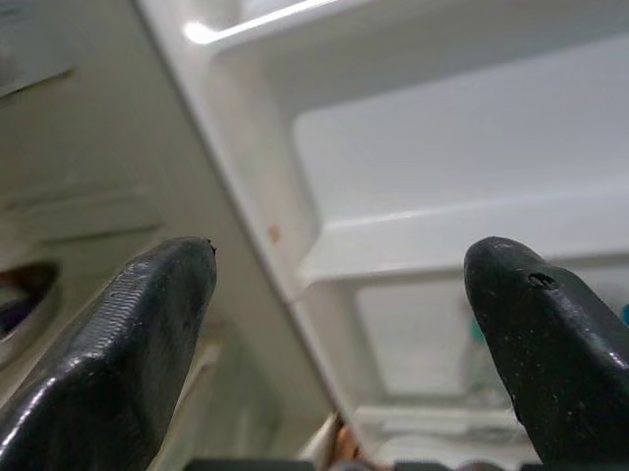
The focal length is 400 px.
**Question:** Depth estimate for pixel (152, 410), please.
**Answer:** 6.9 centimetres

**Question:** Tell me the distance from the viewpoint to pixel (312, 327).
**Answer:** 47.4 centimetres

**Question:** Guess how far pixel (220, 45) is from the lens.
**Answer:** 34.0 centimetres

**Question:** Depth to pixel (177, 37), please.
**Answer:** 34.5 centimetres

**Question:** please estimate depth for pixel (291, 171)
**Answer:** 41.8 centimetres

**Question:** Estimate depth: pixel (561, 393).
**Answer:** 6.7 centimetres

